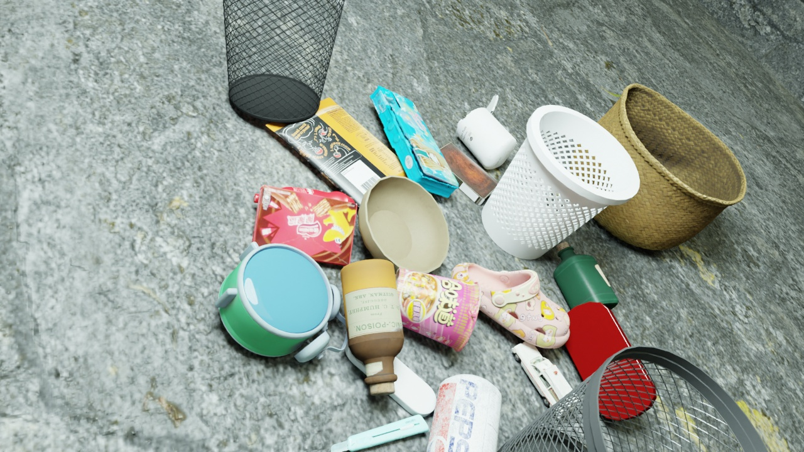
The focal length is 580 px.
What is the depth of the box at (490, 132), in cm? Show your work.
Opposite edges: (469, 111), (504, 163)
True span across the line of sight ≈ 11.9 cm
Span in pixels = sqrt((504 - 469)^2 + (163 - 111)^2) = 63 px
Depth = focal length * true span / span in pixels = 580 * 11.9 / 63 = 109.6 cm
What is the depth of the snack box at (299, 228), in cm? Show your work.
Opposite edges: (255, 224), (355, 224)
True span across the line of sight ≈ 13.6 cm
Span in pixels = 355 - 255 = 100 px
Depth = focal length * true span / span in pixels = 580 * 13.6 / 100 = 78.9 cm
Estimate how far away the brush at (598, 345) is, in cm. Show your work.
Opposite edges: (576, 306), (637, 416)
True span across the line of sight ≈ 18.6 cm
Span in pixels = sqrt((637 - 576)^2 + (416 - 306)^2) = 126 px
Depth = focal length * true span / span in pixels = 580 * 18.6 / 126 = 85.6 cm
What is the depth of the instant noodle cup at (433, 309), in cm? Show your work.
Opposite edges: (396, 289), (479, 307)
True span across the line of sight ≈ 11.3 cm
Span in pixels = sqrt((479 - 396)^2 + (307 - 289)^2) = 85 px
Depth = focal length * true span / span in pixels = 580 * 11.3 / 85 = 77.1 cm
